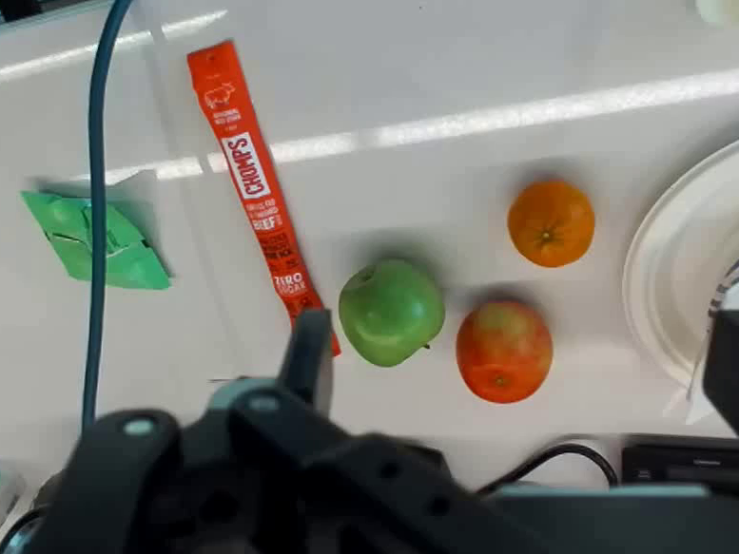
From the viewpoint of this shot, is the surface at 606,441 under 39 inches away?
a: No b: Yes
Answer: b
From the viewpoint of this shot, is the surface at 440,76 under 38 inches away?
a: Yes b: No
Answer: a
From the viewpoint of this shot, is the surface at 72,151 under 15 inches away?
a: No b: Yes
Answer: a
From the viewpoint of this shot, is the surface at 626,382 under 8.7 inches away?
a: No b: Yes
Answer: a
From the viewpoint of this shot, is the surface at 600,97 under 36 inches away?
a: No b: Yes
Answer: b
